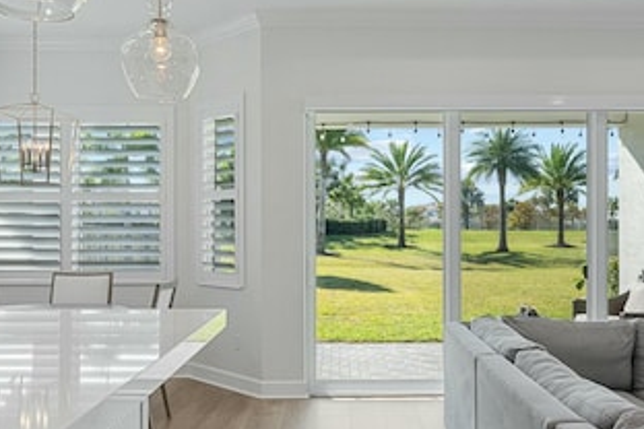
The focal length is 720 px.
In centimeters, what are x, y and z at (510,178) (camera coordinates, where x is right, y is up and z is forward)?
(145, 28, 552)

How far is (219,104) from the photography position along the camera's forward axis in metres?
5.77

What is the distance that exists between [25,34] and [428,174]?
3.52m

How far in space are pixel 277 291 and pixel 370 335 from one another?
84 centimetres

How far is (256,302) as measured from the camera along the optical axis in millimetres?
5490

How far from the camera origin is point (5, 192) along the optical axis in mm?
6256

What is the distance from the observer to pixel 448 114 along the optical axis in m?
5.48

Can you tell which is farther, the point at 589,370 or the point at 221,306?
the point at 221,306

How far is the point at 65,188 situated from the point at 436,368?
3.46 metres

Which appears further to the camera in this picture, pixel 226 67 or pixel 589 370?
pixel 226 67

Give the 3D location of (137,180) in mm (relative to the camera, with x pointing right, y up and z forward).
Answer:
(-1569, 290, 6186)

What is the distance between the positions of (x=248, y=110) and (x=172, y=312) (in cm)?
303

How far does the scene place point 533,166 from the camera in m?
5.51

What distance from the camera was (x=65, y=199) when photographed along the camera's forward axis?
20.5ft

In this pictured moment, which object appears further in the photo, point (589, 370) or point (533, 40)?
point (533, 40)

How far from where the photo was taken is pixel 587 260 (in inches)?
217

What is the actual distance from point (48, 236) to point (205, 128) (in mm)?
1681

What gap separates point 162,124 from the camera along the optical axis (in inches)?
242

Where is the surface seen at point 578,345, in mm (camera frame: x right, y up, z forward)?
(1371, -699, 3820)

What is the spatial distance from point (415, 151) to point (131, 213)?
8.13 feet

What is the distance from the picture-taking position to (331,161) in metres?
5.57
